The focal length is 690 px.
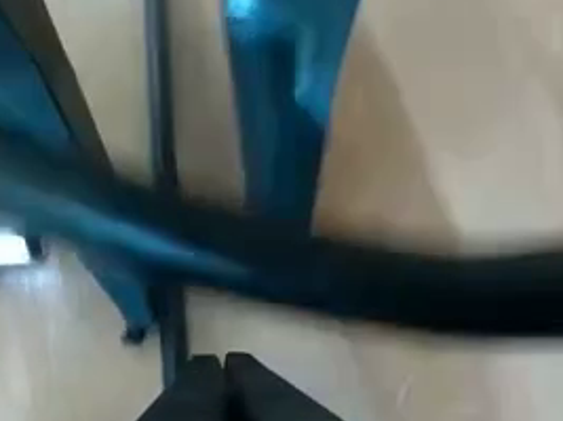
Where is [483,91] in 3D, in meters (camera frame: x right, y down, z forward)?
(0.040, -0.024, 0.151)

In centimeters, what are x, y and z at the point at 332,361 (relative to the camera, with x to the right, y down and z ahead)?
(0.9, 2.9, 13.1)

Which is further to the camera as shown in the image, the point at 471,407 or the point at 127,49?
the point at 127,49

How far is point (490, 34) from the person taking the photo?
15.6 cm

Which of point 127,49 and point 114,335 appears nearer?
point 114,335

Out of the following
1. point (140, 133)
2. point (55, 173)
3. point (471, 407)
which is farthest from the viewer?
point (140, 133)

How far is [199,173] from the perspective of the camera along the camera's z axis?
14.5 cm

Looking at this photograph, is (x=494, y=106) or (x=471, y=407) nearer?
(x=471, y=407)

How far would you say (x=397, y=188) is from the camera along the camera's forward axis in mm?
144

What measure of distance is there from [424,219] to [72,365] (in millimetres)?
75

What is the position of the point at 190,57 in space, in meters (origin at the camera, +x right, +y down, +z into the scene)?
(-0.021, -0.034, 0.155)

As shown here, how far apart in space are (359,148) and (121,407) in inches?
2.81

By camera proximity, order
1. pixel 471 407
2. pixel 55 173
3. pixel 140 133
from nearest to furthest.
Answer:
pixel 55 173
pixel 471 407
pixel 140 133

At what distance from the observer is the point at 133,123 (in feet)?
0.489

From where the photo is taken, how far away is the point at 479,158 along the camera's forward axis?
5.75 inches

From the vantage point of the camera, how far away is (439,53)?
0.508 feet

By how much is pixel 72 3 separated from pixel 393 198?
3.44 inches

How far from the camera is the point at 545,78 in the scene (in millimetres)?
152

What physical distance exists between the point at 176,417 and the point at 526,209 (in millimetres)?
91

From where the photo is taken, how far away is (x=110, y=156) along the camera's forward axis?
5.75 inches

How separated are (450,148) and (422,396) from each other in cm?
5.0

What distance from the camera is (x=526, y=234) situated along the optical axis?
0.460ft

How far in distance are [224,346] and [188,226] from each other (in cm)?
6.6
